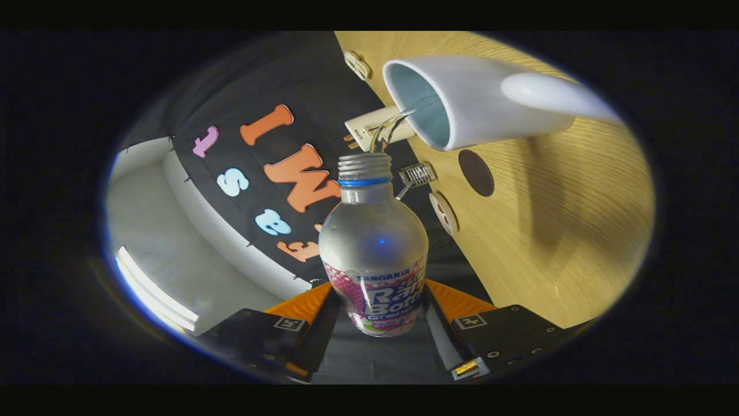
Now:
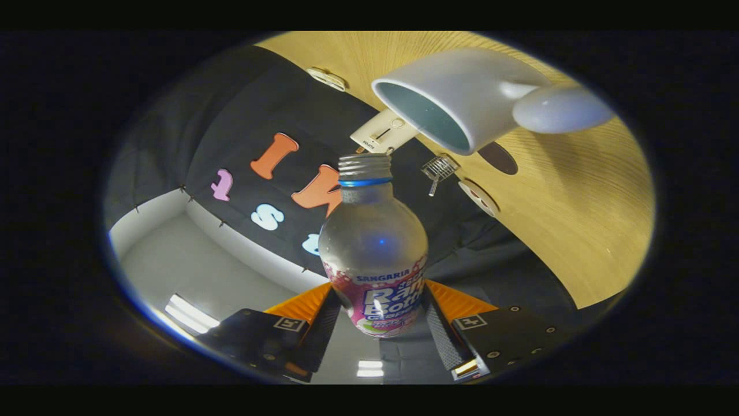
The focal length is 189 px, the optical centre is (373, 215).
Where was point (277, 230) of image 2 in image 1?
[237, 198]
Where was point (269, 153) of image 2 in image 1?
[263, 122]
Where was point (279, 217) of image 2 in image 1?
[244, 185]
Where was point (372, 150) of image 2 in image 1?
[359, 140]
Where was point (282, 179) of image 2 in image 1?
[262, 149]
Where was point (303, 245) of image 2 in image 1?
[257, 219]
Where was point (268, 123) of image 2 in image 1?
[276, 94]
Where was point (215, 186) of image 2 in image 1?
[198, 141]
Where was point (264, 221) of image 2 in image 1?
[228, 185]
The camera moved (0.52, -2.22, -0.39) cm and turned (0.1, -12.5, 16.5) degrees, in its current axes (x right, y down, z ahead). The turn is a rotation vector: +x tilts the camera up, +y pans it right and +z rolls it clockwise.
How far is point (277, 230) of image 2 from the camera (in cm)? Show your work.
Same point in image 1: (237, 198)
Lens distortion: too large to triangulate
Estimated depth ~ 105.6 cm
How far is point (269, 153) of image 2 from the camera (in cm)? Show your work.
Same point in image 1: (263, 122)
Lens distortion: too large to triangulate
Estimated depth ~ 76.9 cm
